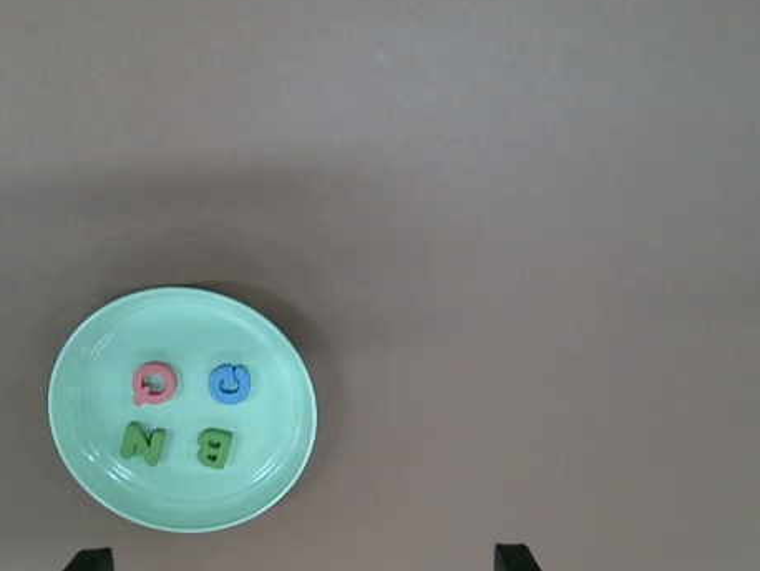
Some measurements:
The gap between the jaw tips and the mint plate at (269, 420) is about 14 in.
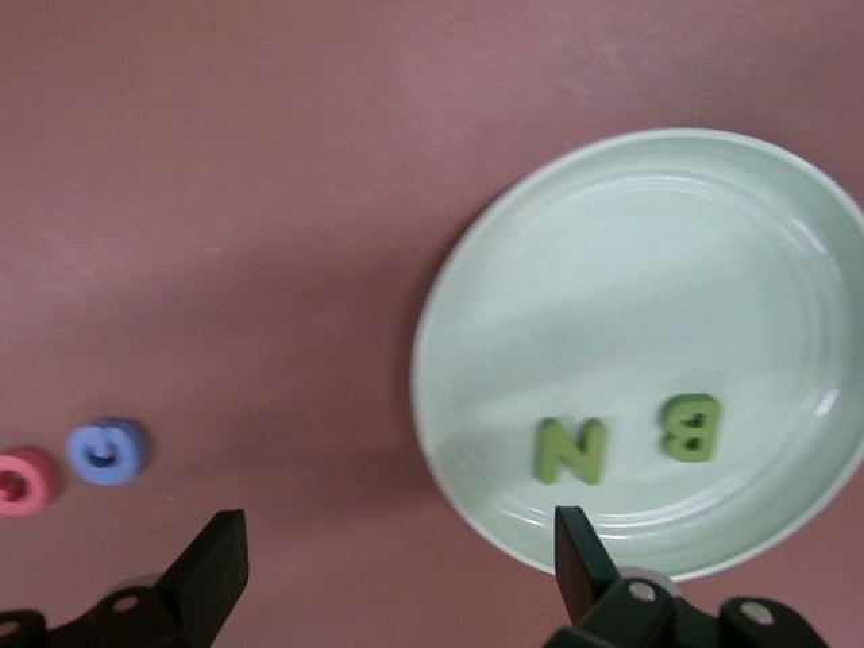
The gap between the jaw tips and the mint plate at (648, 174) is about 6 in.
